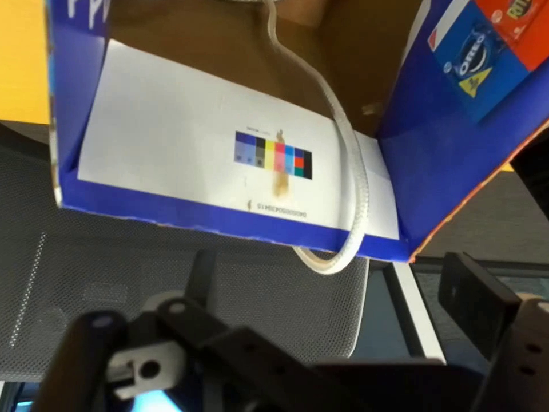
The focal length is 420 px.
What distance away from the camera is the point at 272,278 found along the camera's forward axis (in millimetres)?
480

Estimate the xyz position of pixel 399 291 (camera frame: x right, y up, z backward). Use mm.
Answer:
(667, -460, -2292)

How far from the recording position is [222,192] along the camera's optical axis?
174 mm

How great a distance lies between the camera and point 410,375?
9.4 centimetres

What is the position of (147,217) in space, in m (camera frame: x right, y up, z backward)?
(-0.048, -0.004, -0.157)

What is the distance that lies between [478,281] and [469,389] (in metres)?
0.059

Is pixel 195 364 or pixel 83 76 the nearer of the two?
pixel 195 364

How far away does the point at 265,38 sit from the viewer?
0.325 m

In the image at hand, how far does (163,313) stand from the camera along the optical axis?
0.111 meters

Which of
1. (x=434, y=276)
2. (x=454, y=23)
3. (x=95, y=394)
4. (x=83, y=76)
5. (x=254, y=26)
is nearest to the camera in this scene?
(x=95, y=394)

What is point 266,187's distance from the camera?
18.5 centimetres

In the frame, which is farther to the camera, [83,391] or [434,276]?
[434,276]

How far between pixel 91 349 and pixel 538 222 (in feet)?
8.724

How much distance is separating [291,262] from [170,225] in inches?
13.22

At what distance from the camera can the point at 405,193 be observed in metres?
0.215

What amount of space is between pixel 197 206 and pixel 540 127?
0.127 metres

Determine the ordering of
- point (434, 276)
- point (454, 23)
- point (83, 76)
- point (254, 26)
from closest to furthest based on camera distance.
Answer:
point (83, 76) → point (454, 23) → point (254, 26) → point (434, 276)

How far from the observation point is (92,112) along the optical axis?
6.09 inches

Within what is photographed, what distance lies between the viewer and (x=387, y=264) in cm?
243.9

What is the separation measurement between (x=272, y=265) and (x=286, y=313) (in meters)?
0.057

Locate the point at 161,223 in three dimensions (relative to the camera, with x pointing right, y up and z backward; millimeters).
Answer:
(-44, -7, -159)

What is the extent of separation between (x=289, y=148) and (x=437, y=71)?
73 mm

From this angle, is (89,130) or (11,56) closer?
(89,130)
